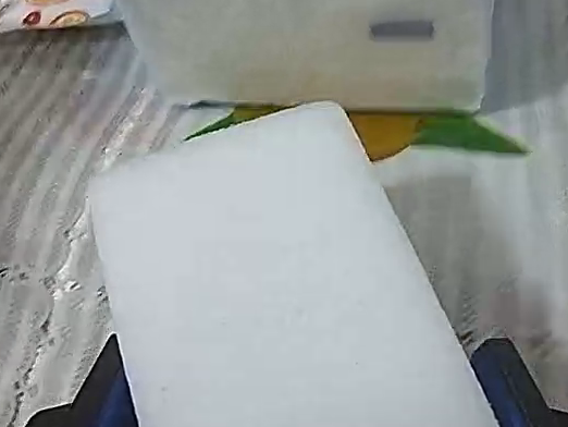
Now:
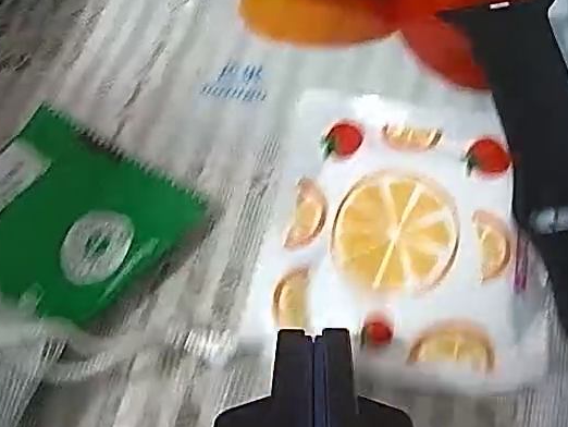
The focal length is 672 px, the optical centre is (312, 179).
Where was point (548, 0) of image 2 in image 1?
out of view
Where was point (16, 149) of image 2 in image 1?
out of view
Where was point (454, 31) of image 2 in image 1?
out of view
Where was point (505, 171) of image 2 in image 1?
out of view
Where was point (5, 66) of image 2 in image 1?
out of view
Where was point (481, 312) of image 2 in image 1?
[93, 17]
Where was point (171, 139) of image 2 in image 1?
out of view
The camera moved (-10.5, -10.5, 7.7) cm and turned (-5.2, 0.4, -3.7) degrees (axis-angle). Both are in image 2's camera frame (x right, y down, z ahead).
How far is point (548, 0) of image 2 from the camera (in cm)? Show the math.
In image 1: out of view, so can't triangulate
Depth ≈ 17.8 cm
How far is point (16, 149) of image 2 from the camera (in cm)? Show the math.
In image 1: out of view, so can't triangulate
Depth ≈ 15.4 cm
